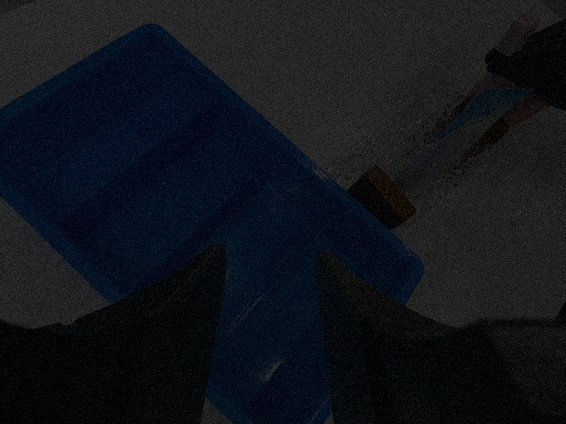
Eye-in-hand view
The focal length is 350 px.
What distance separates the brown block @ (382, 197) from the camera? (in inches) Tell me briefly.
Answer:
About 12.9 inches from the camera.
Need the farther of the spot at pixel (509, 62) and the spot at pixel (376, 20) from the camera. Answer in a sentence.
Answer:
That's the spot at pixel (376, 20).
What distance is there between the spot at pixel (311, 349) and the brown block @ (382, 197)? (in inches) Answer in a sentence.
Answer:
I'd say 6.5 inches.
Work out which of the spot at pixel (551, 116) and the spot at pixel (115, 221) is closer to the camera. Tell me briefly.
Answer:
the spot at pixel (115, 221)
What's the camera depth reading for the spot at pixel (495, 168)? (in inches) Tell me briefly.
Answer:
Roughly 18.6 inches.
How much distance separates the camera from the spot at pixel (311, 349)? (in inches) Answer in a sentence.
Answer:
Its depth is about 13.6 inches.
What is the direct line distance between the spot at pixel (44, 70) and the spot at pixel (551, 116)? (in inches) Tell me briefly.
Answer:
Roughly 27.3 inches in a straight line.
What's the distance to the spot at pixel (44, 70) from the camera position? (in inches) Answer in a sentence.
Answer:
I'd estimate 15.0 inches.
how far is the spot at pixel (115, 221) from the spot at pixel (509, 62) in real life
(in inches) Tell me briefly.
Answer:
Just about 15.4 inches.
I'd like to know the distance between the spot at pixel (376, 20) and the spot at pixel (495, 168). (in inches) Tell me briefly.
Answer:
About 11.0 inches, straight-line.
